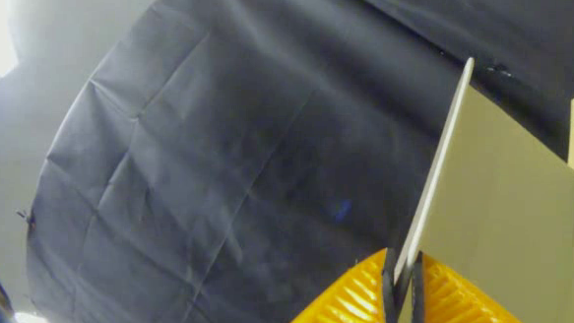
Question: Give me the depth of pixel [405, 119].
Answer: I'd estimate 73.7 centimeters.

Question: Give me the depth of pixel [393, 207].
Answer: I'd estimate 69.3 centimeters.

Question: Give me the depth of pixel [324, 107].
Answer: I'd estimate 76.9 centimeters.

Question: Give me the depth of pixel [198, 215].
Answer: I'd estimate 75.6 centimeters.

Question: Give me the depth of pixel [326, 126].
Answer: I'd estimate 75.8 centimeters.

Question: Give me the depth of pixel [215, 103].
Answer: I'd estimate 82.6 centimeters.

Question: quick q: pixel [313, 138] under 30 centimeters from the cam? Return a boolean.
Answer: False

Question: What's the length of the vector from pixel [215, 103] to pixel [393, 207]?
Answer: Estimated: 53.0 centimeters.

